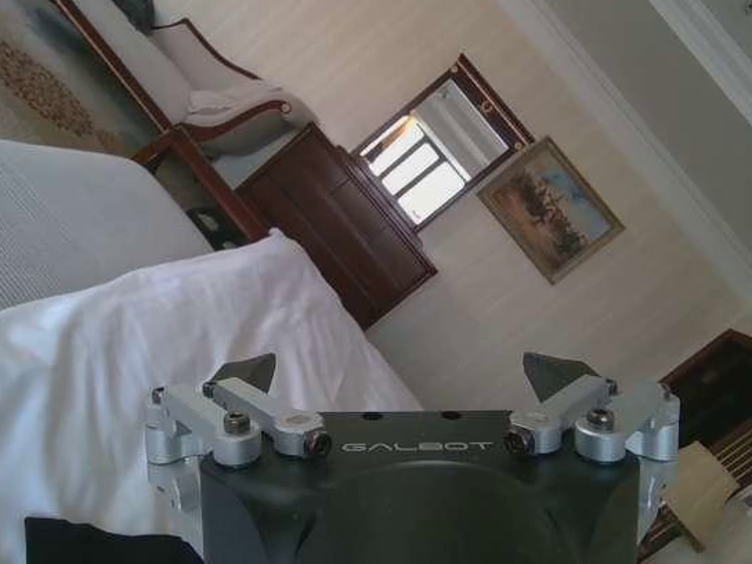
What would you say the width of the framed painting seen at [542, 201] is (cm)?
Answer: 81.2
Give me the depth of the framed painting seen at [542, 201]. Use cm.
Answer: 365.4
